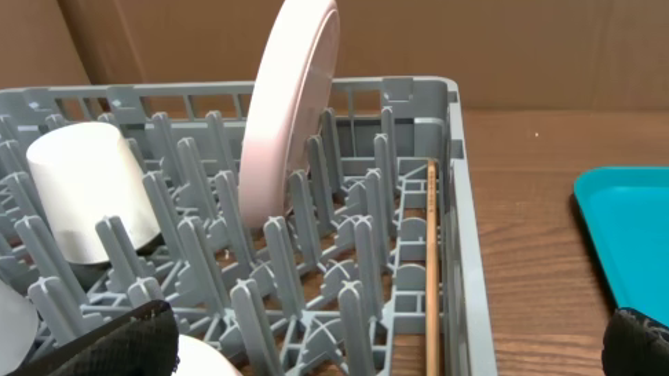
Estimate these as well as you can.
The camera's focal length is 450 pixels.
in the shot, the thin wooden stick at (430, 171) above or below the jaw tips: above
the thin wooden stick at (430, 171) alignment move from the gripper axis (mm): 34 to the right / 117 down
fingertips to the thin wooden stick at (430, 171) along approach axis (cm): 30.7
